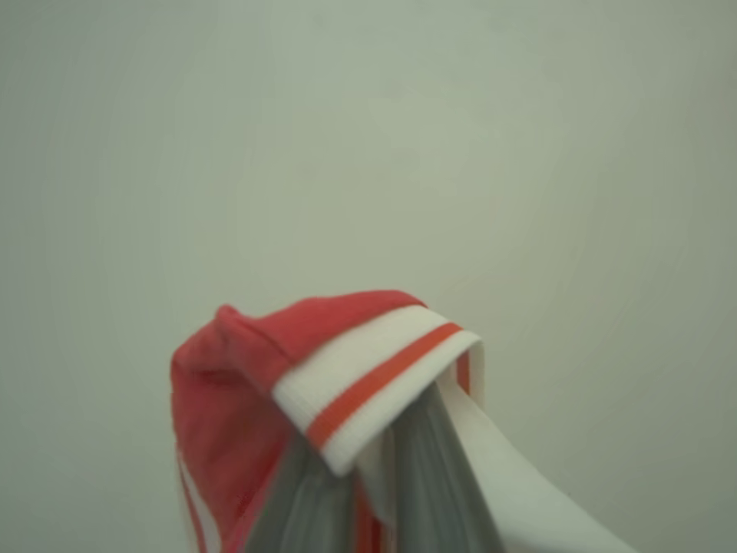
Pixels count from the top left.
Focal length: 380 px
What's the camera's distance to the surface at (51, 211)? 710 mm
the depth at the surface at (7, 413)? 640 mm
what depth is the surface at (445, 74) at 745 mm
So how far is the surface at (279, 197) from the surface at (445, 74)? 398 mm
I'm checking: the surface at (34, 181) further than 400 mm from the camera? Yes
